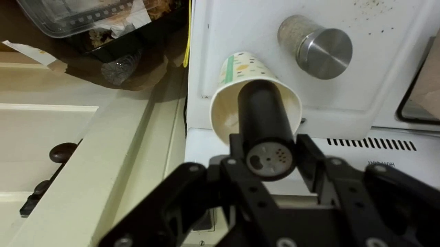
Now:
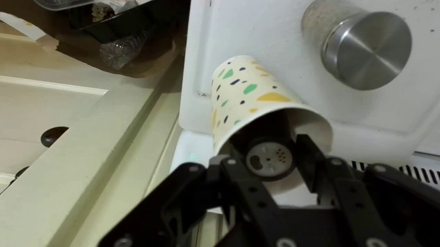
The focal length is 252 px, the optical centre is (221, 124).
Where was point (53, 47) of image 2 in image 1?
[63, 70]
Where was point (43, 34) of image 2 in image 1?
[54, 59]
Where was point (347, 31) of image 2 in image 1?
[312, 41]
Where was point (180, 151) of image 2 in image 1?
[190, 148]
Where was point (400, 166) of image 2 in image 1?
[364, 138]
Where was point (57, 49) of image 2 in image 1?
[66, 72]
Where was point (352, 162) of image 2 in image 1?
[327, 139]
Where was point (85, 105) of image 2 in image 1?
[78, 122]
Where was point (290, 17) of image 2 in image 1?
[269, 32]
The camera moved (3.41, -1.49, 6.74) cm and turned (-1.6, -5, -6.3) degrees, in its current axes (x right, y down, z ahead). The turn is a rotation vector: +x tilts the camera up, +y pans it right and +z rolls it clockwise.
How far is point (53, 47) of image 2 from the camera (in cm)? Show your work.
Same point in image 1: (63, 70)
Lens distortion: small
Corrected for the turn = (63, 70) rotated by (1.6, 5, 6.3) degrees = (98, 50)
Shift in x = 98 - 53 = 45 px
Pixels from centre = 98 - 221 = -123 px
Depth = (focal length * move right - pixels from centre * move ahead) / shift = (252 * 3.41 - (-123) * 6.74) / 45 = (859.32 - (-829.02)) / 45 = 1688.34 / 45 = 37.5 cm
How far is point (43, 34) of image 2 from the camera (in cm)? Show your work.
Same point in image 1: (54, 59)
Lens distortion: small
Corrected for the turn = (54, 59) rotated by (1.6, 5, 6.3) degrees = (91, 39)
Shift in x = 91 - 43 = 48 px
Pixels from centre = 91 - 221 = -130 px
Depth = (focal length * move right - pixels from centre * move ahead) / shift = (252 * 3.41 - (-130) * 6.74) / 48 = (859.32 - (-876.2)) / 48 = 1735.52 / 48 = 36.2 cm
